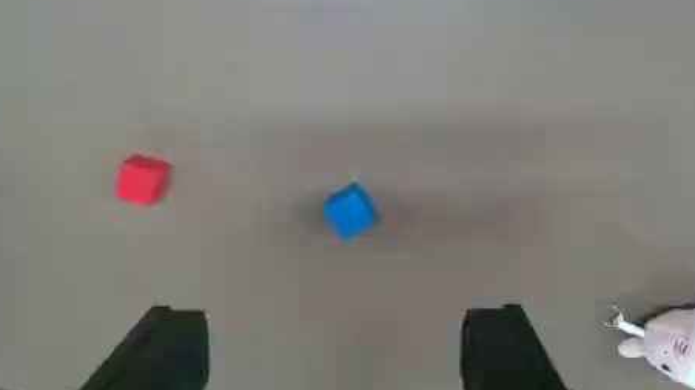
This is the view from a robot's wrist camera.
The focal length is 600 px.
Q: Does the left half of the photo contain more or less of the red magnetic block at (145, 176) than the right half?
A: More
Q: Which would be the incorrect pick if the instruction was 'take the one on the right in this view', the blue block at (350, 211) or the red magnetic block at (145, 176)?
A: The red magnetic block
